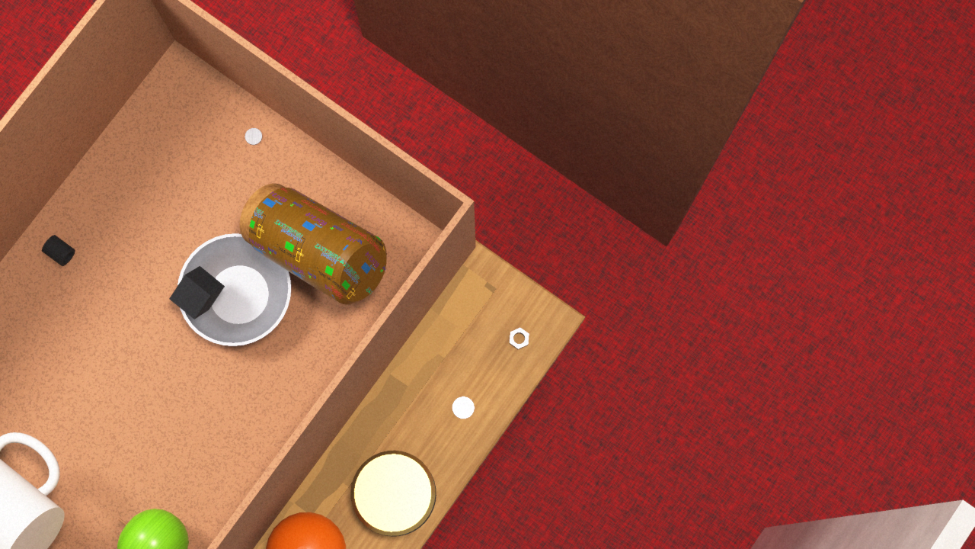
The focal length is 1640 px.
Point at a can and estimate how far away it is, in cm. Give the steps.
Location: (393, 493)
Edges: (363, 463), (423, 523)
Apparent size = sqrt((423 - 363)^2 + (523 - 463)^2) = 85 px
Physical size: about 8.5 cm
Depth = focal length * physical size / apparent size = 1640 * 8.5 / 85 = 164.0 cm
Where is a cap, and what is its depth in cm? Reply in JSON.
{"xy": [58, 250], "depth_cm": 169.8}
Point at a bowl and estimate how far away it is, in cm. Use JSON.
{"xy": [242, 293], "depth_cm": 170.8}
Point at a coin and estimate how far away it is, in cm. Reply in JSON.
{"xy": [253, 136], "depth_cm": 173.9}
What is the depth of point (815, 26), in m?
2.507
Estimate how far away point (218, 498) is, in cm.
167.5
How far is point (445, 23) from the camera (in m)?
2.146
